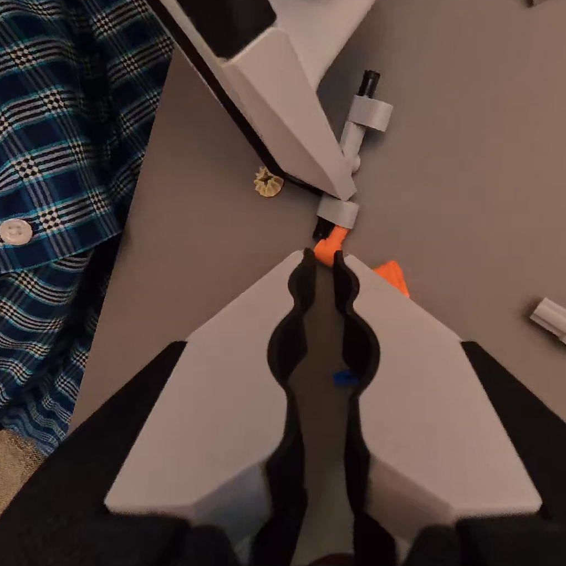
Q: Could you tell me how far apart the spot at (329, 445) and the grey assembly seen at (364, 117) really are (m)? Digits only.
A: 0.111
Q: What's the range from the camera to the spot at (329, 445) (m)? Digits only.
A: 0.153
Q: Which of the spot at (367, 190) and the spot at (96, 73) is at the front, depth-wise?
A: spot at (367, 190)
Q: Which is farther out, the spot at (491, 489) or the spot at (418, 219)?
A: spot at (418, 219)
